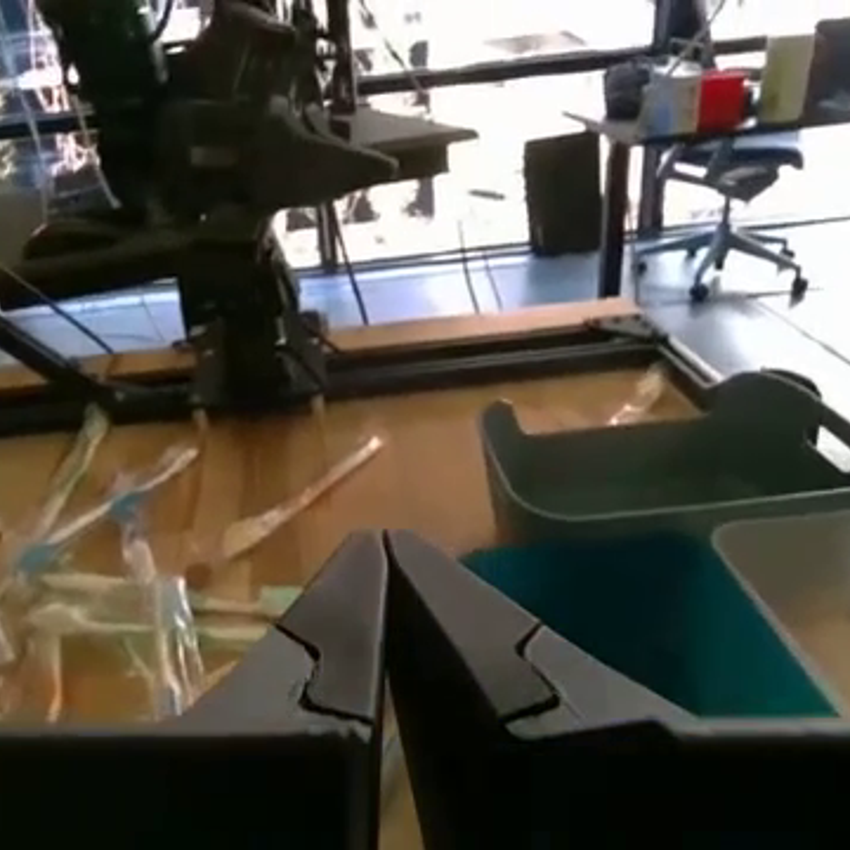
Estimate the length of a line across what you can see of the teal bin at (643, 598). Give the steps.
Physical size: about 13.5 cm
Opposite edges: (550, 543), (833, 706)
Size in the image = sqrt((833 - 550)^2 + (706 - 543)^2) = 327 px
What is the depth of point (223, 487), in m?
0.589
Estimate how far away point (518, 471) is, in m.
0.518
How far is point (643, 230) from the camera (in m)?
3.536
